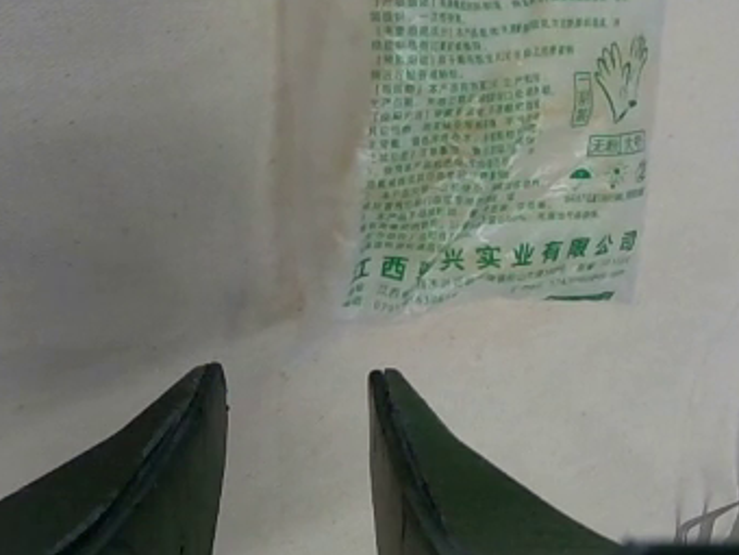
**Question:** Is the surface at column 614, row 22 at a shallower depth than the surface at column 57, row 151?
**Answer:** no

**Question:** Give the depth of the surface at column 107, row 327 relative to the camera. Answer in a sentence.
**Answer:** The camera is 16.4 cm from the surface at column 107, row 327.

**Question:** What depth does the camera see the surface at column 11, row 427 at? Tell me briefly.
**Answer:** Approximately 16.1 cm.

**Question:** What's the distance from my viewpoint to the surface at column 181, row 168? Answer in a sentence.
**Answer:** I'd estimate 16.0 cm.

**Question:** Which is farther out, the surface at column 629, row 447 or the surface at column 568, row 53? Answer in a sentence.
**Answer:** The surface at column 629, row 447 is farther.

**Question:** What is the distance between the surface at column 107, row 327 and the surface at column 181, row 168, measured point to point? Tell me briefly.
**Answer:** Approximately 3.4 cm.

